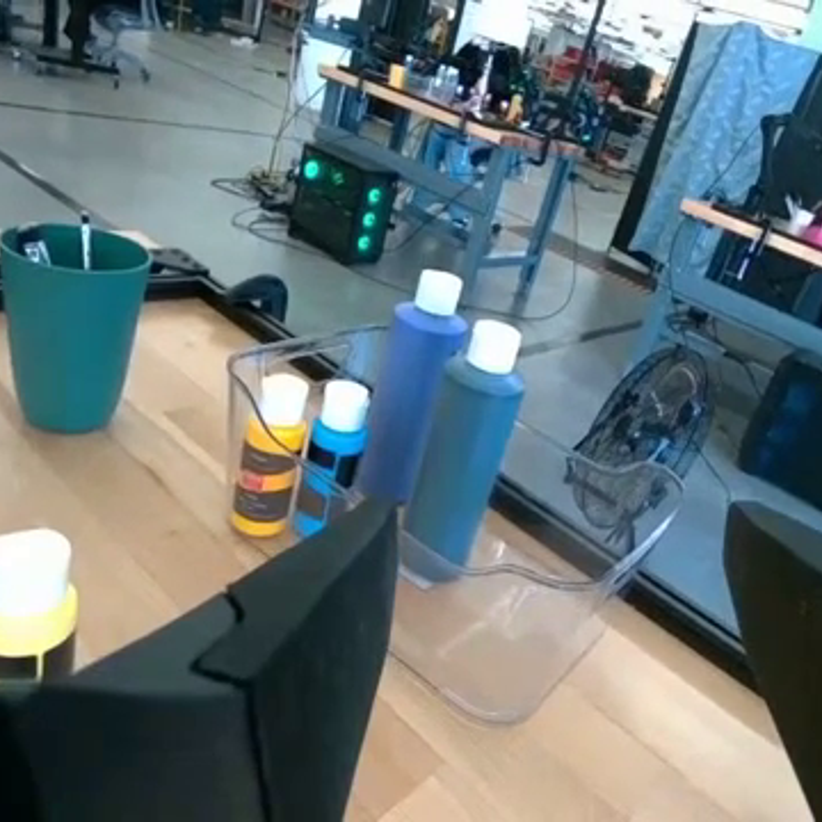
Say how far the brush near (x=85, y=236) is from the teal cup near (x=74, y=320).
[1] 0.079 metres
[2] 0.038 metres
1
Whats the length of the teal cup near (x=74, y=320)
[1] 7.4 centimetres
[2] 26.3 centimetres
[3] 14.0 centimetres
3
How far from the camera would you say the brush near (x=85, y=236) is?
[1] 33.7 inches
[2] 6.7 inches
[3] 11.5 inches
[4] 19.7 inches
4
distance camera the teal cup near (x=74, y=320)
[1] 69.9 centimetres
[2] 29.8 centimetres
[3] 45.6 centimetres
3
